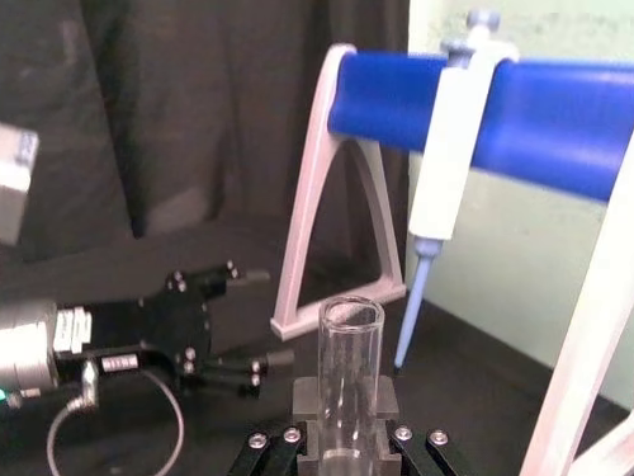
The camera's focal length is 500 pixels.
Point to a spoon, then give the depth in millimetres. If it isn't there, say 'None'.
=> None
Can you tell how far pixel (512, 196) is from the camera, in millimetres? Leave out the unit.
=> 778
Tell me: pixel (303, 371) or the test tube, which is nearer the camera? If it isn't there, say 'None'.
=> test tube
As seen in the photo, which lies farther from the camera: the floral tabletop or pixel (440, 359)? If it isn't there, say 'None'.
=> None
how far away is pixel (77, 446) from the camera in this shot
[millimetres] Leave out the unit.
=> 378
